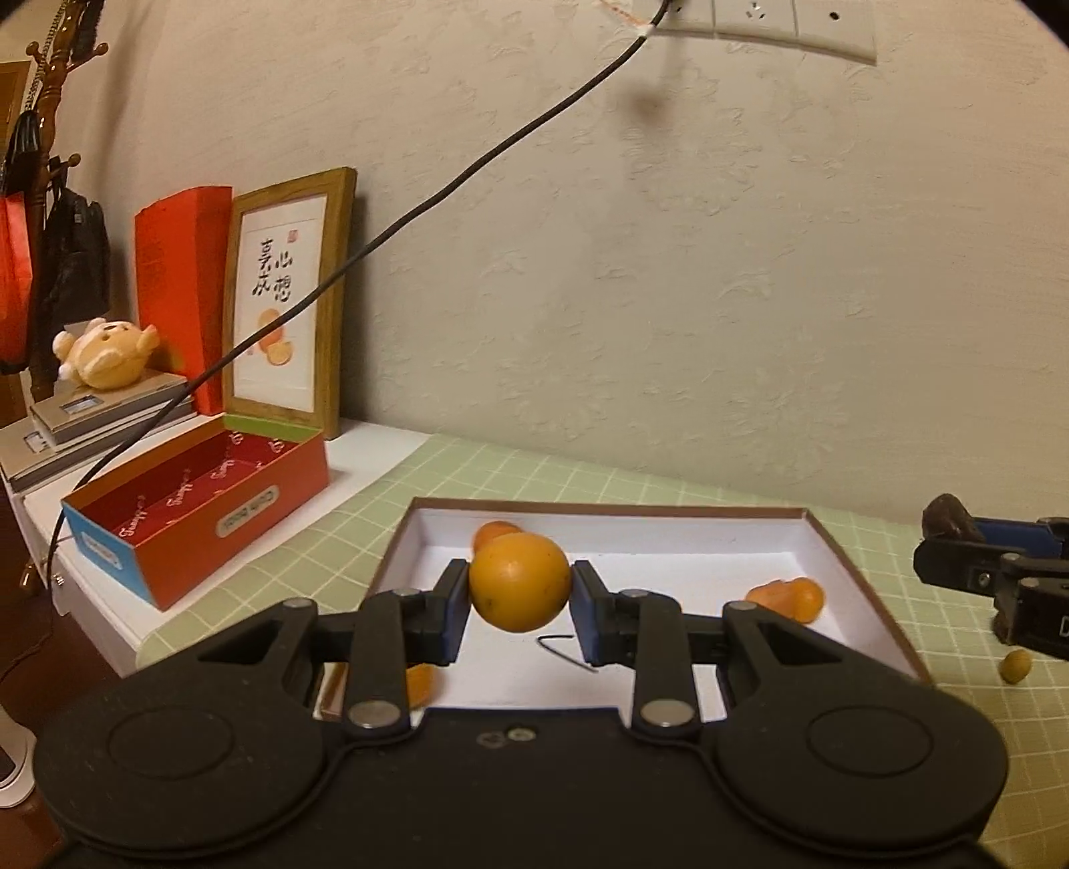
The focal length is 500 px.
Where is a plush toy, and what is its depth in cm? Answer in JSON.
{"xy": [109, 357], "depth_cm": 56.6}
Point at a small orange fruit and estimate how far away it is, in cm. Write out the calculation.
Pixel: (521, 574)
Edges: (519, 531), (519, 632)
Size in the image = 632 - 531 = 101 px
Real size ≈ 3.0 cm
Depth = focal length × real size / size in the image = 500 × 3.0 / 101 = 14.9 cm
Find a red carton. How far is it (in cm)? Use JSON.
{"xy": [224, 505], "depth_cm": 35.2}
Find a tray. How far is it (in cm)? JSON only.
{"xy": [703, 556], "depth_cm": 39.1}
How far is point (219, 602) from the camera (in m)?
0.31
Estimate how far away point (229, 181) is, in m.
0.64
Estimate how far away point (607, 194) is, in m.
0.46
